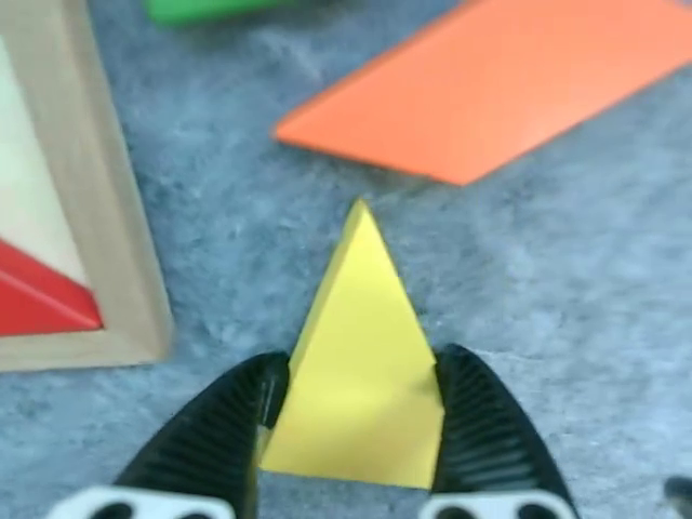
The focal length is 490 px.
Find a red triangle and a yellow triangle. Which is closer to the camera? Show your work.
Red triangle: pixel (41, 302), depth: about 9.1 cm
Yellow triangle: pixel (361, 413), depth: about 11.4 cm
Depths: 9.1 < 11.4
Closer: red triangle
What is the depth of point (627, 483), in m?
0.149
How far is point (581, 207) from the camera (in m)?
0.097
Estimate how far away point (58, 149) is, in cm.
7.7
